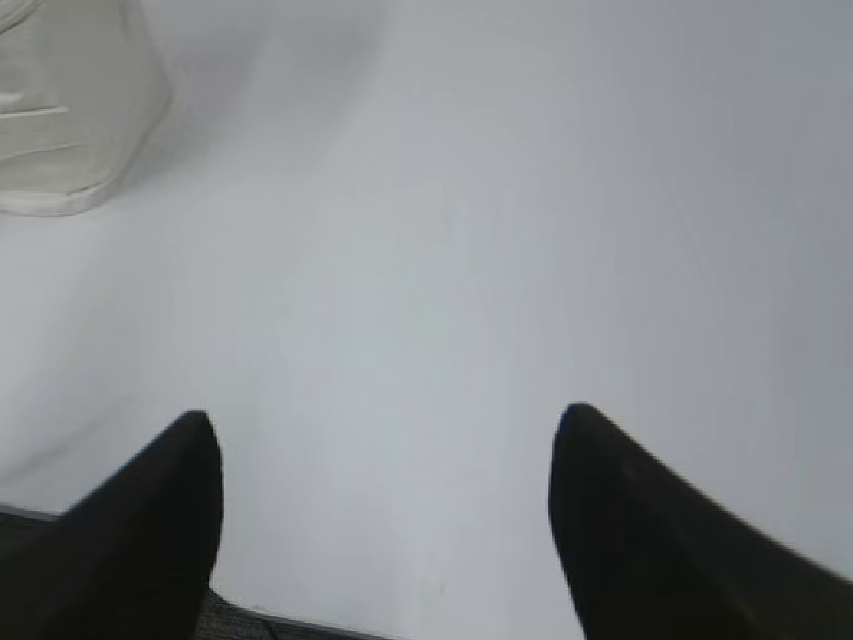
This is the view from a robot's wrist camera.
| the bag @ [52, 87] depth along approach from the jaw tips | 259 millimetres |
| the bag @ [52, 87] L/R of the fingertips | left |
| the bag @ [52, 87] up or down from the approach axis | up |
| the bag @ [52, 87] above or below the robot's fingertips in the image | above |
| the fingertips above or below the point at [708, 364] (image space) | below |
